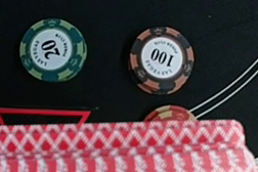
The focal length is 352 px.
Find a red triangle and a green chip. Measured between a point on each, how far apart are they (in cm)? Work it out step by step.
Red triangle: at (40, 115), depth ≈ 21.7 cm
Green chip: at (53, 48), depth ≈ 21.3 cm
Difference across the image ≈ 4.2 cm
Depth difference = 21.7 − 21.3 = 0.4 cm
Straight-line distance = √(difference across the image² + depth difference²) = √(4.2² + 0.4²) = 4.2 cm
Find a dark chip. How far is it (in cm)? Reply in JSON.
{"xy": [160, 59], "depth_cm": 21.3}
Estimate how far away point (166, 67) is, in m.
0.213
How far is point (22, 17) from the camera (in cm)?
22.5
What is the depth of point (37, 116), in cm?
21.6
